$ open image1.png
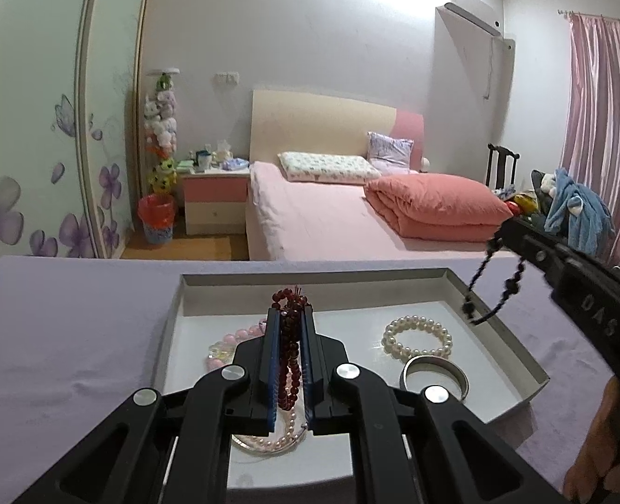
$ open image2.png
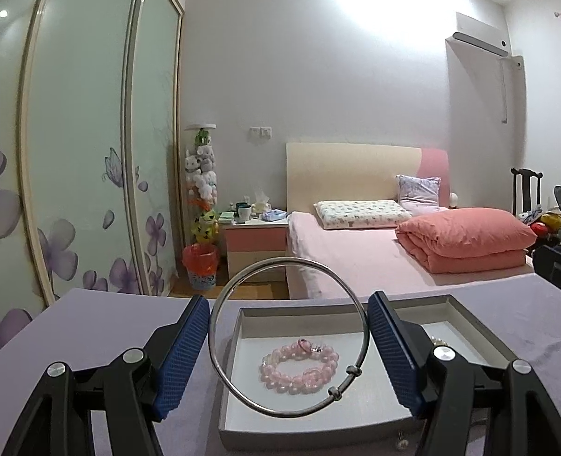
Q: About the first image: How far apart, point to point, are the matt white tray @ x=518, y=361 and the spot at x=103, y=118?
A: 184.7cm
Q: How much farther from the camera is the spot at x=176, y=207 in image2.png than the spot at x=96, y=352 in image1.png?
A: 199.5cm
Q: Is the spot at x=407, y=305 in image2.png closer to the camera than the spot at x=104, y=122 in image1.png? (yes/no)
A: yes
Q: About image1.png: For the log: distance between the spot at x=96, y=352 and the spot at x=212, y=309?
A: 12.8cm
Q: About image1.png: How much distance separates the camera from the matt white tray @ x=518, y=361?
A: 22.4cm
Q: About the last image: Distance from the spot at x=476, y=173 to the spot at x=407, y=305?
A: 268.1cm
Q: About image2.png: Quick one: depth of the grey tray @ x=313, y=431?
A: 18.8cm
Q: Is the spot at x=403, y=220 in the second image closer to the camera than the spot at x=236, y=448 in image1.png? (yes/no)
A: no
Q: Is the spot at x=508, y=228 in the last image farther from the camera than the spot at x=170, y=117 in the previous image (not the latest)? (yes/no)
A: no
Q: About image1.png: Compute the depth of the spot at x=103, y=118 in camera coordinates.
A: 115.1cm
